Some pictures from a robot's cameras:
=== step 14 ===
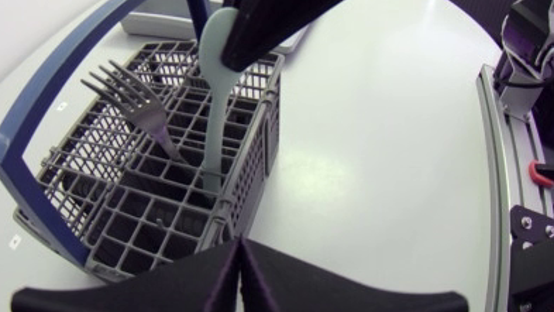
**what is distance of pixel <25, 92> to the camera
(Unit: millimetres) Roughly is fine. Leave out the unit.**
106

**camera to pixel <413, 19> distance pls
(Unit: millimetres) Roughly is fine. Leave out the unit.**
585

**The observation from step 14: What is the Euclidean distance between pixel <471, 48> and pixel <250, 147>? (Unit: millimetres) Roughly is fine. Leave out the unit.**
560

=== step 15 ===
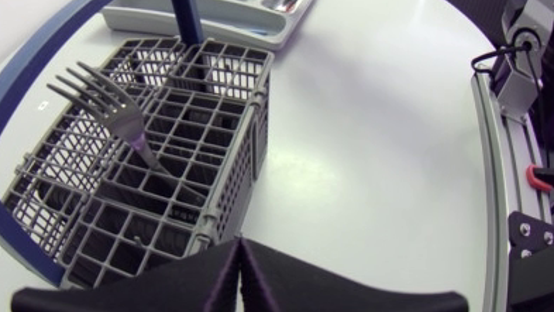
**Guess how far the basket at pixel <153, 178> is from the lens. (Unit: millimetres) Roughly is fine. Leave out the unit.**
178

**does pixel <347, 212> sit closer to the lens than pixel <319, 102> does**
yes

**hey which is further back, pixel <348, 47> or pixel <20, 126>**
pixel <348, 47>

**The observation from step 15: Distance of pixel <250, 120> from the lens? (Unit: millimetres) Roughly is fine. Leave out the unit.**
213

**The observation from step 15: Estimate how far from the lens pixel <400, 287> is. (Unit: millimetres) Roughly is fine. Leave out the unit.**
261

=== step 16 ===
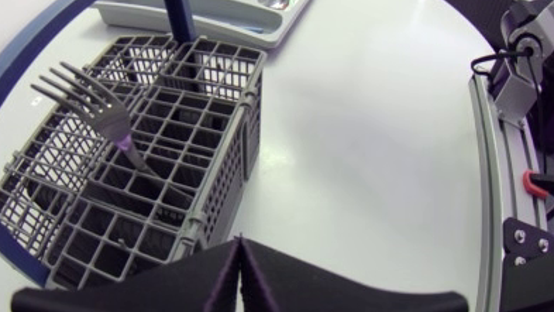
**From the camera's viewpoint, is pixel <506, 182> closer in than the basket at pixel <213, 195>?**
no

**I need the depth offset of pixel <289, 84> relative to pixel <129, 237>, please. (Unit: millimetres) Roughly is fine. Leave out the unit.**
255

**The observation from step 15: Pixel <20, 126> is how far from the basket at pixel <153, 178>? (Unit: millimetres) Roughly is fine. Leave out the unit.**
354

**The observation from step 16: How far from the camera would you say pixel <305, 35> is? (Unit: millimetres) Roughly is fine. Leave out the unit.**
486

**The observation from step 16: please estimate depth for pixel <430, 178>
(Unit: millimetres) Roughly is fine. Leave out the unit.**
335

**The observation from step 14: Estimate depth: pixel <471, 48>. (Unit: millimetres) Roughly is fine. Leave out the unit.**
532

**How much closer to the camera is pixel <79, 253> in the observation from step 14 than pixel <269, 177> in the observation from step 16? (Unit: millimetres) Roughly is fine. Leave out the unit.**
178

